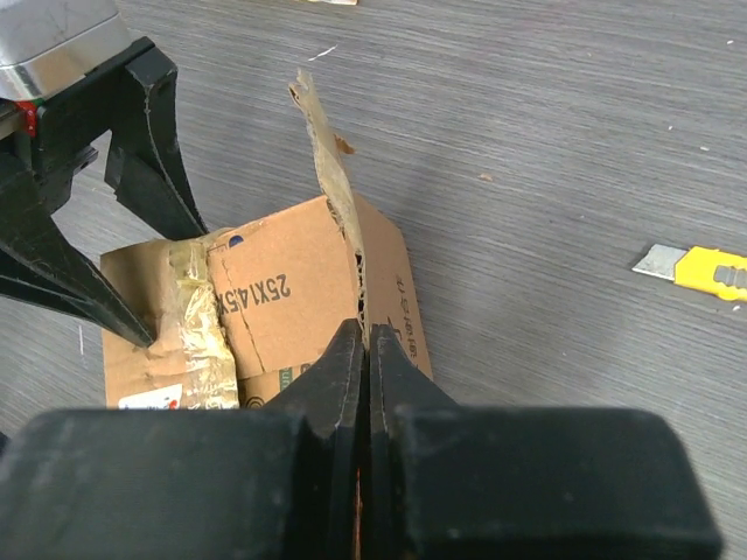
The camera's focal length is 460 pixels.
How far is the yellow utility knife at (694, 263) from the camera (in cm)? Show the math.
True size ≈ 2.2 cm
Edge pixels: (689, 287), (699, 248)
Size in pixels = √((699 - 689)² + (287 - 248)²) = 40 px
Depth = focal length × true size / size in pixels = 460 × 2.2 / 40 = 25.3 cm
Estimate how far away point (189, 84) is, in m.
0.364
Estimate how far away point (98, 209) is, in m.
0.376
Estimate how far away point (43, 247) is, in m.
0.180
